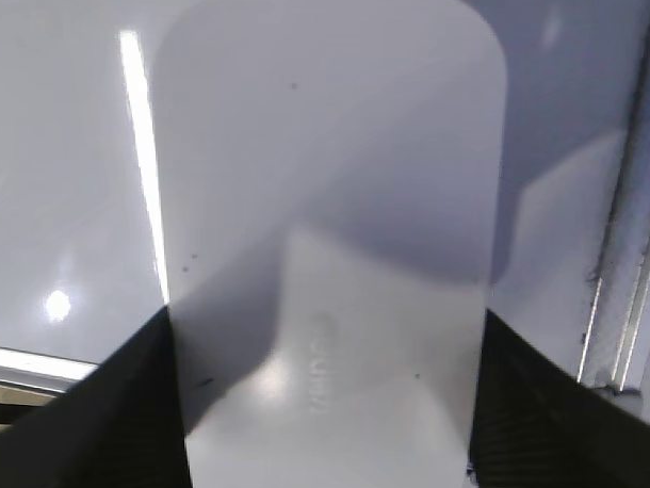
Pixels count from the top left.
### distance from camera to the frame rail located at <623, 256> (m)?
The camera is 0.153 metres from the frame rail located at <623, 256>.

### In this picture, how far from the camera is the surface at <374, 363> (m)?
Looks like 0.102 metres.

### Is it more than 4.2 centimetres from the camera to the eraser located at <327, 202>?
Yes

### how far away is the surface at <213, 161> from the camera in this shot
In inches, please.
Roughly 3.6 inches from the viewpoint.

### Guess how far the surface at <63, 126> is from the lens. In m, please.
0.182 metres, roughly.

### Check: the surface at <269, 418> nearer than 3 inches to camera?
No

